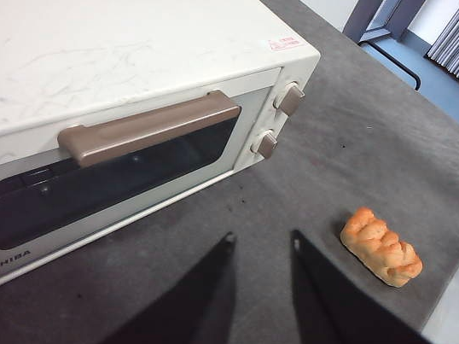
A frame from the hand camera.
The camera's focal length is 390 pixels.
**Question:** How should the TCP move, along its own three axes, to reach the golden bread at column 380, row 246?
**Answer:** right by 14.5 cm, down by 21.1 cm, forward by 30.7 cm

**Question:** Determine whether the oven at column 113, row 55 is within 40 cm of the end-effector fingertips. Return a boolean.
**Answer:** true

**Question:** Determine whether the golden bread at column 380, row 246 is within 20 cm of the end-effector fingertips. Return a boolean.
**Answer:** false

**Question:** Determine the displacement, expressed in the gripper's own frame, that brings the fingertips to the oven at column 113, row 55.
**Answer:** left by 11.3 cm, up by 3.5 cm, forward by 18.8 cm

